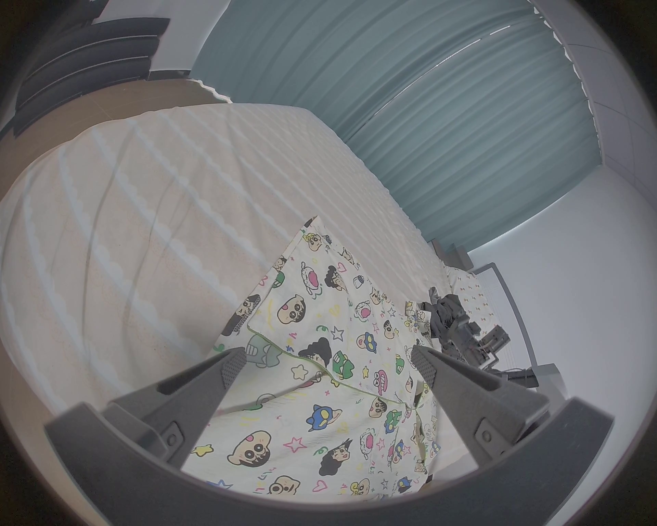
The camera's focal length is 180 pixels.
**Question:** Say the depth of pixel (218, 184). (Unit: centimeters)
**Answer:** The camera is 25.7 cm from pixel (218, 184).

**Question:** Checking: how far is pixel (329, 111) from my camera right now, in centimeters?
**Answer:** Somewhere near 108.4 cm.

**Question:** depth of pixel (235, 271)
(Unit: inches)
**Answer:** Maybe 8.6 in.

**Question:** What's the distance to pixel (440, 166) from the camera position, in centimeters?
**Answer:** I'd say 117.2 cm.

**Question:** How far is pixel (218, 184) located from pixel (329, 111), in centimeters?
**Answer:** That's roughly 131.3 cm.

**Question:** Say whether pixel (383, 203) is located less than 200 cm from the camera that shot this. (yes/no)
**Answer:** Yes.

